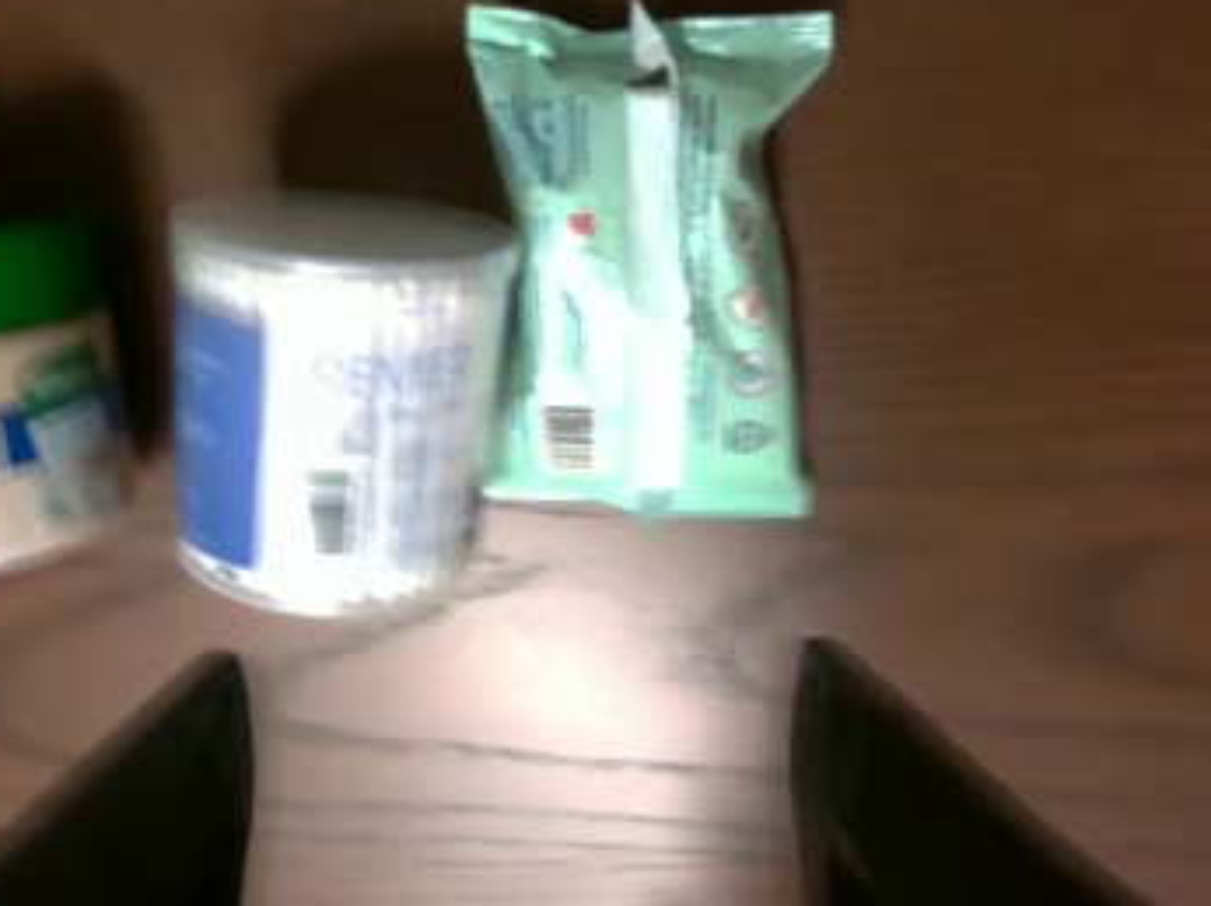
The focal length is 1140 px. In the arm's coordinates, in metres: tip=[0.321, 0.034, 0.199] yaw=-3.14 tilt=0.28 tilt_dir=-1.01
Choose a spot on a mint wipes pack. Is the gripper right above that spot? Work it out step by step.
Mint wipes pack: at (645, 425)
Spot straight below the gripper: (620, 334)
Offset right in the picture ~ 0.007 m
Offset up in the picture ~ -0.024 m
Picture right, in the arm's axes = (cos(yaw), sin(yaw)) = (cos(-3.14), sin(-3.14)) = (-1.000, -0.002)
Picture up, in the arm's axes = (-sin(yaw), cos(yaw)) = (0.002, -1.000)
Move = offset right * picture right + offset up * picture up = 0.007 * (-1.000, -0.002) + (-0.024) * (0.002, -1.000) = (-0.007, 0.024) m
Goal = tip + move = (0.321, 0.034) + (-0.007, 0.024) = (0.314, 0.058) m
Distance to move = sqrt((-0.007)**2 + 0.024**2) = 0.025 m
Lined up (within 0.02 m)? 0.025 >= 0.02, so no
